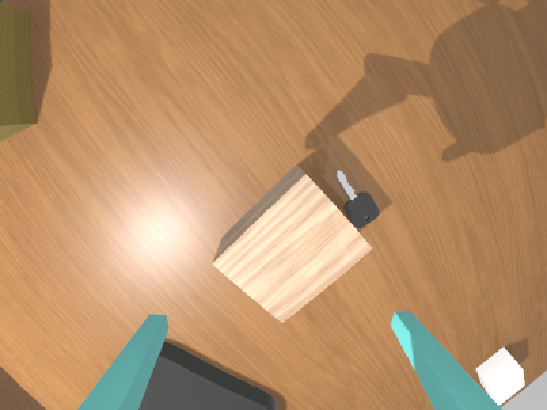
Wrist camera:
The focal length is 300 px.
<question>Tell me if the key located at (359,204) is nearer to the camera than 440 millimeters. True or false?</question>
<answer>True</answer>
<question>Depth estimate for pixel (45,315), please. [millimeters]</question>
<answer>Somewhere near 229 millimeters.</answer>
<question>Any idea how far pixel (372,372) is from the key located at (359,204)? [millimeters]</question>
<answer>Around 178 millimeters, point to point.</answer>
<question>i need the depth for the block located at (289,246)
[millimeters]</question>
<answer>Depth: 168 millimeters.</answer>
<question>Report the point-to-point distance between pixel (312,140) and pixel (45,315). [millimeters]</question>
<answer>Looks like 307 millimeters.</answer>
<question>please estimate depth for pixel (312,140)
[millimeters]</question>
<answer>Depth: 200 millimeters.</answer>
